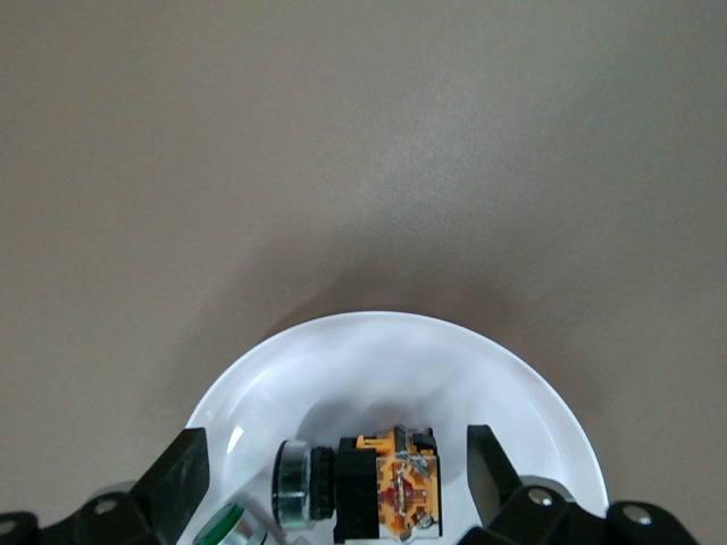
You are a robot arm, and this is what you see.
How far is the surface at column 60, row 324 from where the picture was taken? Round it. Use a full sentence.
The surface at column 60, row 324 lies at roughly 0.21m from the camera.

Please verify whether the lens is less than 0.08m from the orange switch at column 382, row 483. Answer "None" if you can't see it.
Nope

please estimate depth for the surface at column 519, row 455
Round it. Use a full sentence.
The surface at column 519, row 455 appears at a camera distance of 0.19m.

